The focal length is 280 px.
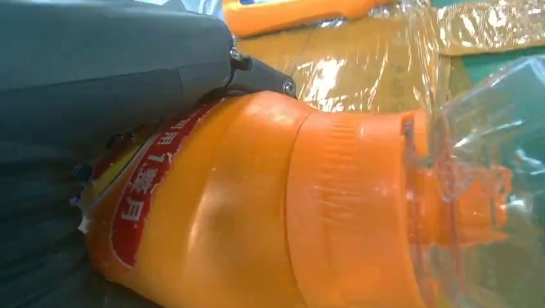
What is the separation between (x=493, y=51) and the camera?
0.897 ft

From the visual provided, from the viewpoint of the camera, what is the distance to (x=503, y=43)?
27.6 cm

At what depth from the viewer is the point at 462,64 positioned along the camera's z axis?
277mm

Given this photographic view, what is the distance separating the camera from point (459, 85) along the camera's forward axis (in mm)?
256

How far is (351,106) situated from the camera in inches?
10.65

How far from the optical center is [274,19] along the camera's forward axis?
41.7cm

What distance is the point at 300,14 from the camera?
1.319 ft

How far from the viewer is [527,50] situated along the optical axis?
265 millimetres
